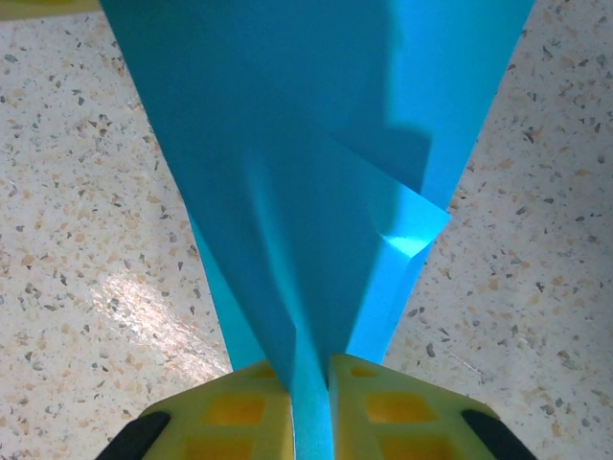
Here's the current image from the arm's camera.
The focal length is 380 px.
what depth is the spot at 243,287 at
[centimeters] About 10.8 centimeters.
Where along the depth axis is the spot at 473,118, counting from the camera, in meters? About 0.109 meters.
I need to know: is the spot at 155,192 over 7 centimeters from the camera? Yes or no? Yes.
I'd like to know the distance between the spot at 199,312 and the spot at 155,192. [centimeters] About 4.0 centimeters.
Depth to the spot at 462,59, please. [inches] About 4.3 inches.
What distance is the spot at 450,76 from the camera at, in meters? About 0.109 meters.
